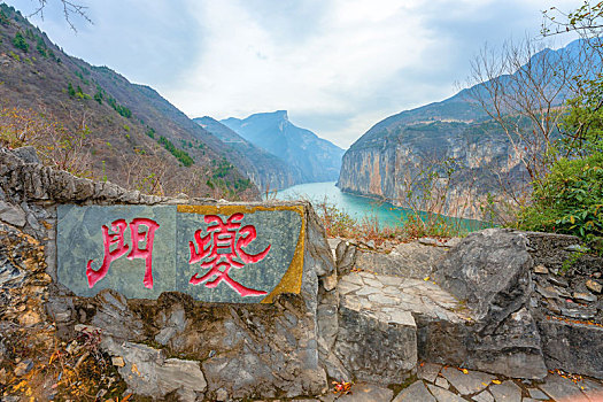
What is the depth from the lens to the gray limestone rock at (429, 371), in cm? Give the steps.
Edges: (418, 368), (438, 375)
True size parallel to the image plane ≈ 19.0 cm
Apparent size = √((438 − 418)² + (375 − 368)²) = 21 px
Focal length ≈ 240 px
Distance from the camera = focal length × true size ÷ apparent size = 240 × 19.0 ÷ 21 = 217.1 cm
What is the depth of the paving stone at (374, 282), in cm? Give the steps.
Edges: (363, 280), (383, 285)
True size parallel to the image plane ≈ 23.9 cm
Apparent size = √((383 − 363)² + (285 − 280)²) = 21 px
Distance from the camera = focal length × true size ÷ apparent size = 240 × 23.9 ÷ 21 = 273.1 cm
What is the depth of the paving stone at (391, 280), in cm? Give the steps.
Edges: (376, 277), (403, 281)
True size parallel to the image plane ≈ 33.1 cm
Apparent size = √((403 − 376)² + (281 − 277)²) = 27 px
Distance from the camera = focal length × true size ÷ apparent size = 240 × 33.1 ÷ 27 = 294.2 cm
